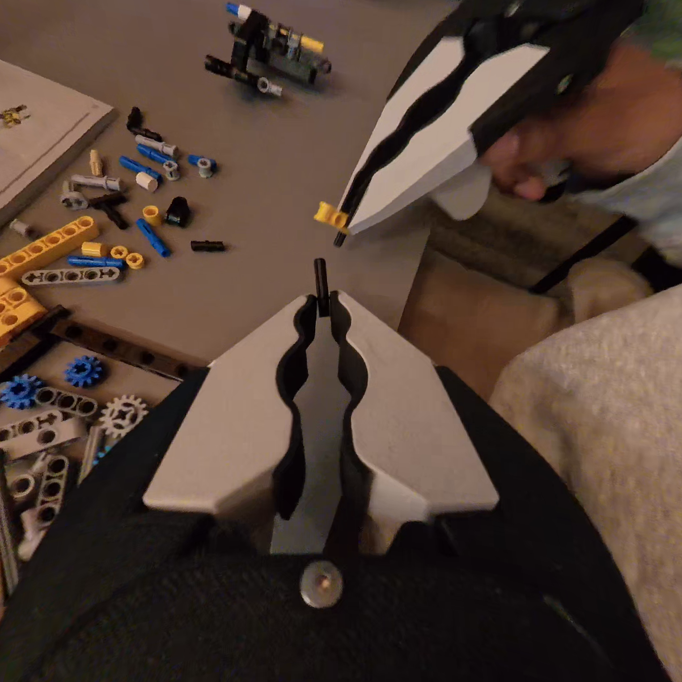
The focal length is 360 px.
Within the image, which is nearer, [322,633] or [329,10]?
[322,633]

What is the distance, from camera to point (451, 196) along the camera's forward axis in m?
0.185

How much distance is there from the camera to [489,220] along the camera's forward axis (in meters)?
1.273

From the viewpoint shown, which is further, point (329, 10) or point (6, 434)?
point (329, 10)

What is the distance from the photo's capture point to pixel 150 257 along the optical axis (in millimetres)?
177

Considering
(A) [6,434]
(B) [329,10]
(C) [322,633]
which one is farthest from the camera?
(B) [329,10]

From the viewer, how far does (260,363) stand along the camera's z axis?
0.097 m

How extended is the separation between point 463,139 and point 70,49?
257mm

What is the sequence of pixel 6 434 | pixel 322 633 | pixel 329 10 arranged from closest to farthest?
pixel 322 633 < pixel 6 434 < pixel 329 10

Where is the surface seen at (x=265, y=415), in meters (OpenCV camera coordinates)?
(-0.017, 0.017, 0.082)

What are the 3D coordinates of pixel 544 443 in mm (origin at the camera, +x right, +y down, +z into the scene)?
(99, 50, 181)

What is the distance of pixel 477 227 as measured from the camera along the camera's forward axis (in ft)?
4.096

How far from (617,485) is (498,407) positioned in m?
0.063

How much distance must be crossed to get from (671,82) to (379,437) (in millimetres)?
217

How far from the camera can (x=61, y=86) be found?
0.666 feet

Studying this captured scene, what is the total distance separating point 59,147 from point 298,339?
190 mm

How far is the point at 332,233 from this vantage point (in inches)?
8.21

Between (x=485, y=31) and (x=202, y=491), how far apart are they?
22.0cm

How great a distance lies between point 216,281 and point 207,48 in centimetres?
19.4

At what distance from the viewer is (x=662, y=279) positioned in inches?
12.34

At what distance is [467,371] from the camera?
206 millimetres

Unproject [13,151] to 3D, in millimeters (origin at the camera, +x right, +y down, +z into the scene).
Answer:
(-170, -98, 179)

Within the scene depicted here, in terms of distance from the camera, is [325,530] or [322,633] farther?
[325,530]
